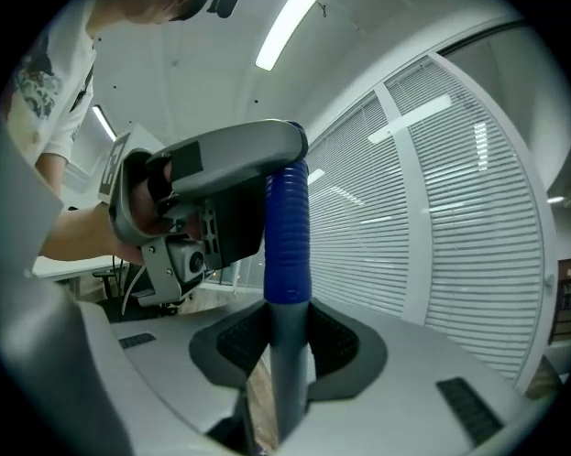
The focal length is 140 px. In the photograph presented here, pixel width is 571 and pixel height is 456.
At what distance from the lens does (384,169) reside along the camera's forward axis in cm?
61.8

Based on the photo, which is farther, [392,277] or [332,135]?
[332,135]

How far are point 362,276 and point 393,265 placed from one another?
0.170 m

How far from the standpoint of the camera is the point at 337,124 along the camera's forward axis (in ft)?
3.505

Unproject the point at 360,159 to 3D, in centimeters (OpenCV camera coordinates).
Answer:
(48.0, -44.3, 77.9)

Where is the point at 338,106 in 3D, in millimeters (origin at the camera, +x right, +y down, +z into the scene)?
(517, -1211, 1077)

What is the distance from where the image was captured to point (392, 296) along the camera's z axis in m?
0.458

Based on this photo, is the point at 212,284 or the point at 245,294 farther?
the point at 212,284

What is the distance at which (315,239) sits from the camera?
40.85 inches

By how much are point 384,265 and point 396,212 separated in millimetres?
245

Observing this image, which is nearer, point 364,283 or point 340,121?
point 364,283

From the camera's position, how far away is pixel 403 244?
0.475 meters

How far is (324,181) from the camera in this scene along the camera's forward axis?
3.589 ft

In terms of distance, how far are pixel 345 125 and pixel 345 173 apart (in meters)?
0.505

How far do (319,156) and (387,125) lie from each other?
705 millimetres

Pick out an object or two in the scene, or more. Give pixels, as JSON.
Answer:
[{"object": "grey shaft", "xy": [289, 371]}]

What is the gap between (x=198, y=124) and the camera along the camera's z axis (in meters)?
2.500

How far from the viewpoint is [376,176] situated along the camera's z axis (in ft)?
2.167
